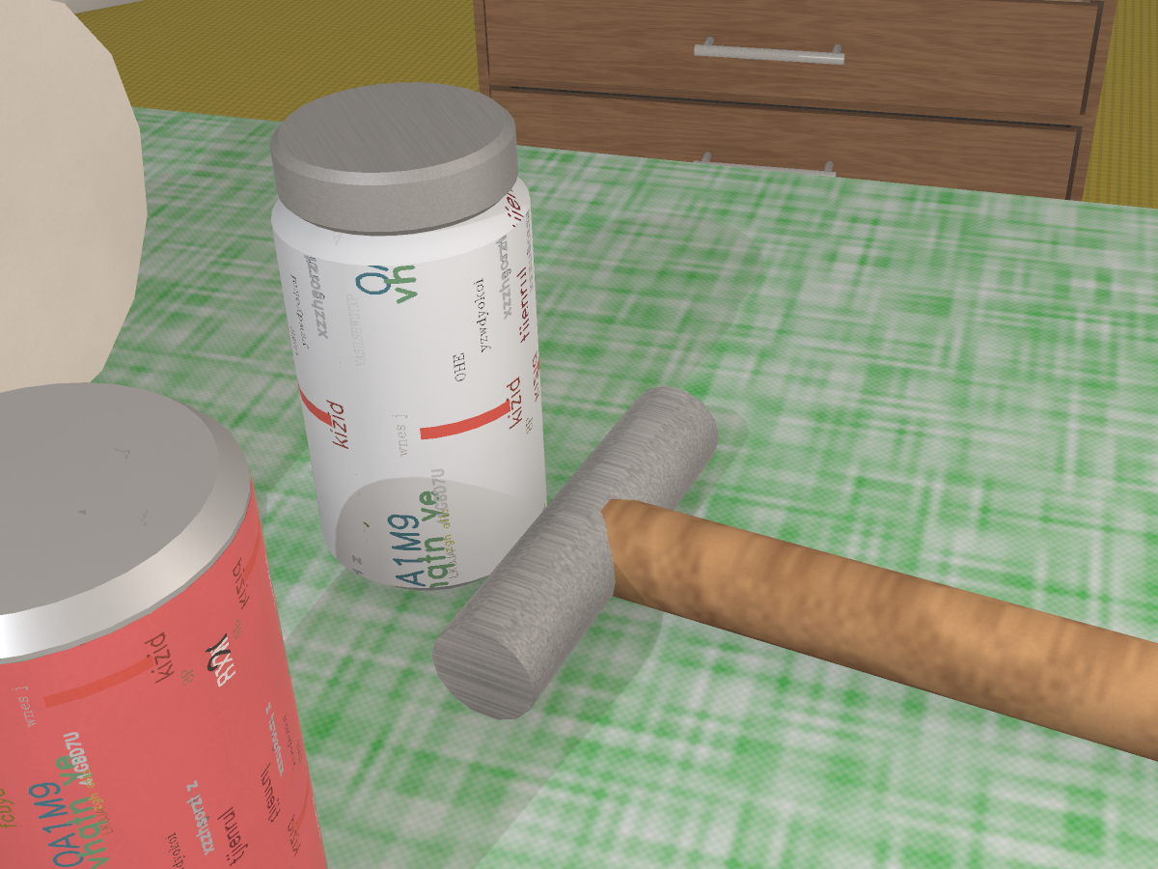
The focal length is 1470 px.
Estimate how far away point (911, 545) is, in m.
0.39
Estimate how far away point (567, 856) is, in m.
0.31
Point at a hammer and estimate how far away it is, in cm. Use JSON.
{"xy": [771, 600], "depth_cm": 34.6}
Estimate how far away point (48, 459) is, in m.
0.22
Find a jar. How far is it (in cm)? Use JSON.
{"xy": [412, 327], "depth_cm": 33.1}
